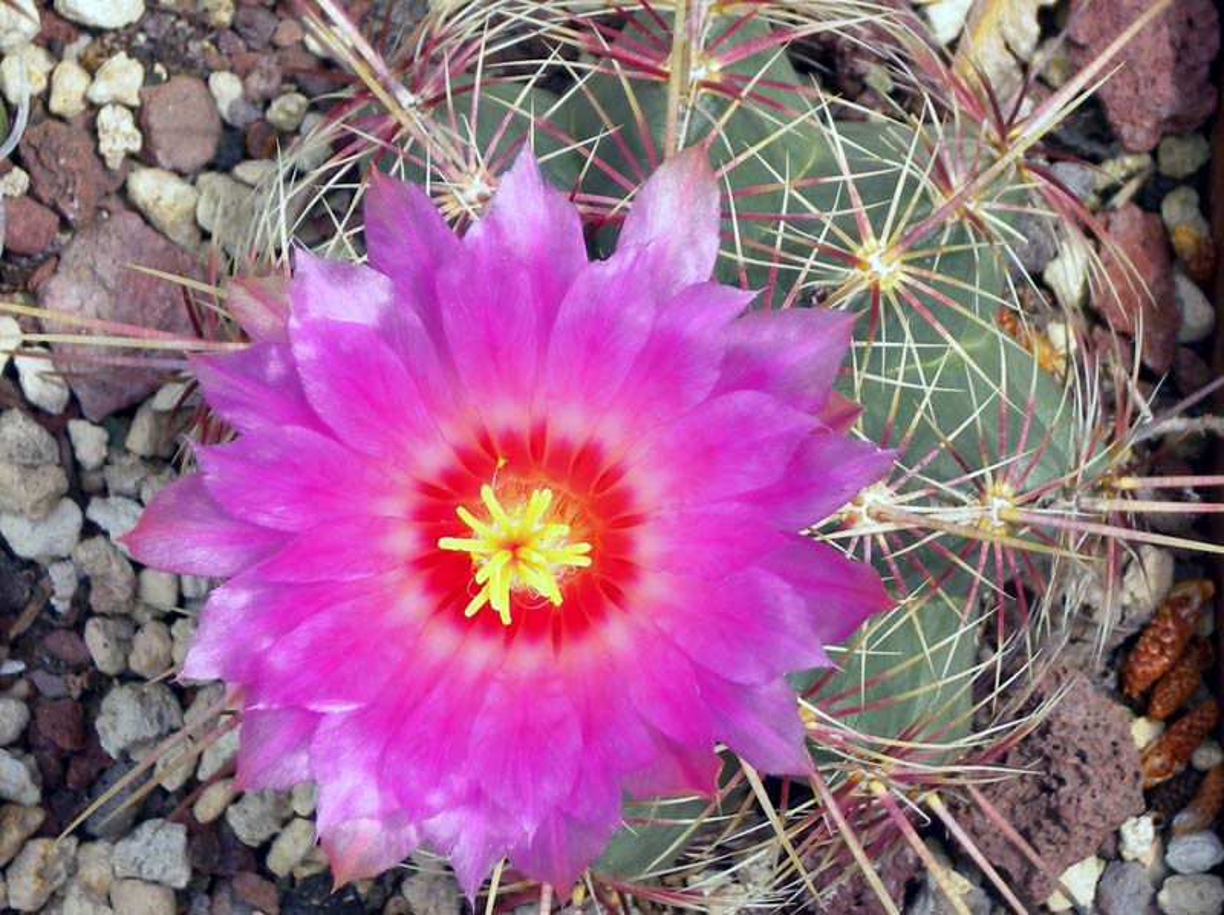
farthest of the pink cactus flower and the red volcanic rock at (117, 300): the red volcanic rock
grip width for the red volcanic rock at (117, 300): 1.8 cm
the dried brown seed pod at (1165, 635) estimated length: 1.7 cm
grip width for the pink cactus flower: 5.9 cm
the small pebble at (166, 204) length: 1.2 cm
